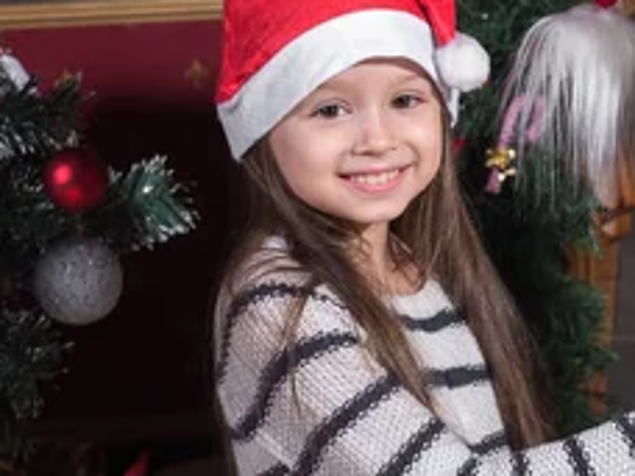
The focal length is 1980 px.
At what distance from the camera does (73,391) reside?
3.37 meters

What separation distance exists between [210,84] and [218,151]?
0.39 feet

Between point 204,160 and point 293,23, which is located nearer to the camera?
point 293,23

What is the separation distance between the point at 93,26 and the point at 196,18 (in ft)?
0.55

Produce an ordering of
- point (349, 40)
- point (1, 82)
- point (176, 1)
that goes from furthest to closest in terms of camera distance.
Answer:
1. point (176, 1)
2. point (1, 82)
3. point (349, 40)

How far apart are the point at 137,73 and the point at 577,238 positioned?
0.92 m

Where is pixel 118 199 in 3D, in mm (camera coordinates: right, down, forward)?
(-240, -47, 2419)

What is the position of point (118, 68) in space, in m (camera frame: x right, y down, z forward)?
(-0.32, -0.28, 3.26)

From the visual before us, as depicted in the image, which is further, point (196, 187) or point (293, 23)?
point (196, 187)

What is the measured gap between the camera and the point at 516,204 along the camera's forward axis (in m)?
2.65

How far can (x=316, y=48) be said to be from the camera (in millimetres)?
1635

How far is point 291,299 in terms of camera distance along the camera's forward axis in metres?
1.62

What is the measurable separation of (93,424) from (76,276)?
1.05 metres

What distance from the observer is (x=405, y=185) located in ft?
5.52

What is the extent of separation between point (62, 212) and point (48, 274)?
0.07m

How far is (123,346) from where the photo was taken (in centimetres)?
338

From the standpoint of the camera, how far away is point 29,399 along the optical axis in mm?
2418

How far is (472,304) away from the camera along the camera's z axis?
5.81 feet

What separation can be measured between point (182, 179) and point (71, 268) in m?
0.95

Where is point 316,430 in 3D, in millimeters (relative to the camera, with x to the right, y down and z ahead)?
(-1, 153, 1581)

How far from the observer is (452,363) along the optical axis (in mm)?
1701

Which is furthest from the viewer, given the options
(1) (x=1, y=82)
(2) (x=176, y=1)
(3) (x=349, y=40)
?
(2) (x=176, y=1)

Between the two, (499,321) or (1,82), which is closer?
(499,321)
